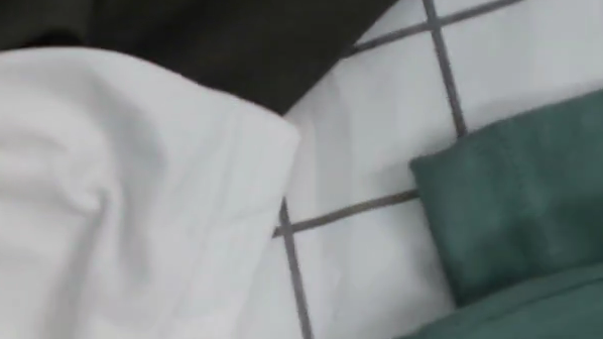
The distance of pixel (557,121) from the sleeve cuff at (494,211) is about 25 millimeters.
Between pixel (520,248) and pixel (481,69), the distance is 43 millimeters.
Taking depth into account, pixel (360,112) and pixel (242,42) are 35 millimeters apart.
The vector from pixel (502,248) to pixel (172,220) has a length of 74 millimeters.
